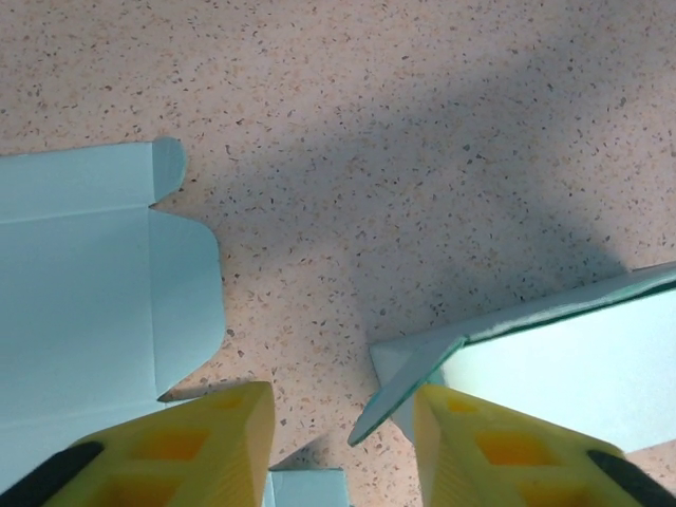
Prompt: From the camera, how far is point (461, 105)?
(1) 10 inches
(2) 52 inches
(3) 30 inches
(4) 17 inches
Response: (1)

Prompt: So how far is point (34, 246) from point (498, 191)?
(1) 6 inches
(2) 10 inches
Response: (2)

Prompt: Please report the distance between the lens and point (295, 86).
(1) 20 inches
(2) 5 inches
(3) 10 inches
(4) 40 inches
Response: (3)

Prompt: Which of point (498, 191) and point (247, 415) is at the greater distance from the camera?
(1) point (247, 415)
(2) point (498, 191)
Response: (2)

